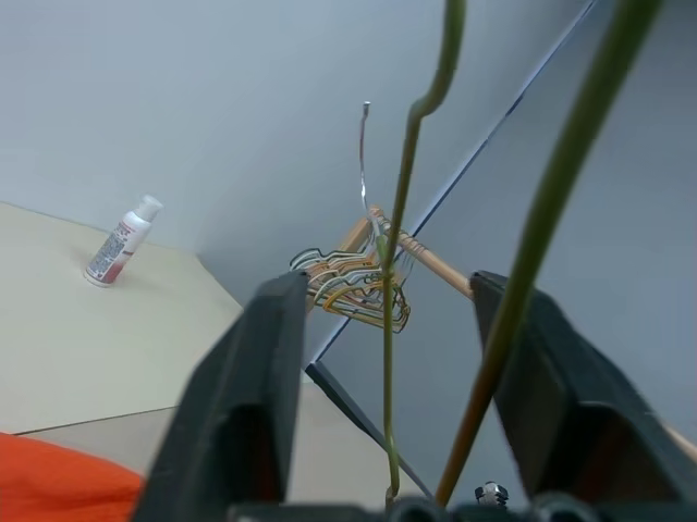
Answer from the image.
Compared with the spot at column 663, row 505, the spot at column 68, row 489 is farther from the lens by 0.210 meters.
Compared with the spot at column 50, row 25, the spot at column 316, row 45 is farther from the lens by 0.314 meters.
Compared with the spot at column 29, row 420, the spot at column 83, row 203 is farther from the lens by 0.334 meters.
The distance from the camera to the spot at column 39, row 110 comes out to 0.538 meters.
